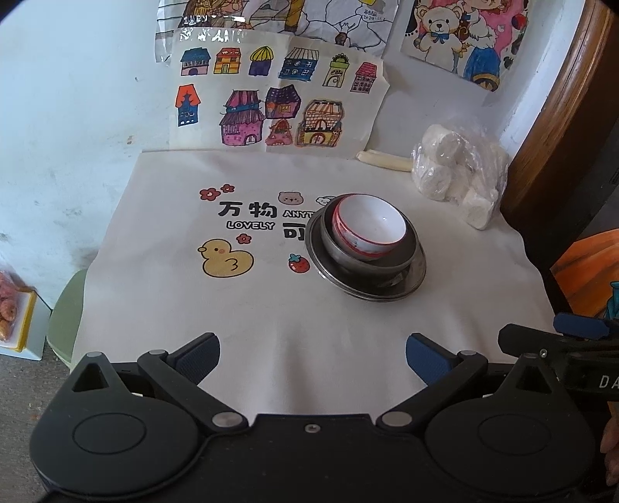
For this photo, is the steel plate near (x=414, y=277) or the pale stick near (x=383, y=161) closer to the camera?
The steel plate

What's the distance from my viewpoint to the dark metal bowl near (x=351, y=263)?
12.6 inches

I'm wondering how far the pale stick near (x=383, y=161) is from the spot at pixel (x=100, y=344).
22.6 inches

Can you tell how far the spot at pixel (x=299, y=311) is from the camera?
13.1 inches

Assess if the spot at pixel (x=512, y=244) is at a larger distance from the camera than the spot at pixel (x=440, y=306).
Yes

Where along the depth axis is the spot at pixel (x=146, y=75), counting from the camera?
13.6 inches

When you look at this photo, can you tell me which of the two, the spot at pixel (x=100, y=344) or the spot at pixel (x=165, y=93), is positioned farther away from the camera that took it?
The spot at pixel (x=165, y=93)

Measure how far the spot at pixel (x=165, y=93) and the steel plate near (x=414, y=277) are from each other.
19.6 inches

